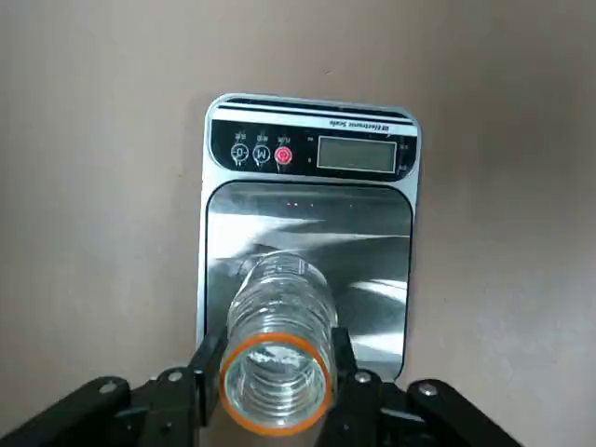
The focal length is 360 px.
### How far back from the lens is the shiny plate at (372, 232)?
The shiny plate at (372, 232) sits about 9.6 in away.

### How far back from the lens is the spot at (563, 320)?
The spot at (563, 320) sits about 11.3 in away.

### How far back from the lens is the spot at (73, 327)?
The spot at (73, 327) sits about 10.2 in away.

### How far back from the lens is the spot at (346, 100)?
The spot at (346, 100) sits about 10.3 in away.

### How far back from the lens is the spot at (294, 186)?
The spot at (294, 186) sits about 9.4 in away.

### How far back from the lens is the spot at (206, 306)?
The spot at (206, 306) sits about 9.4 in away.

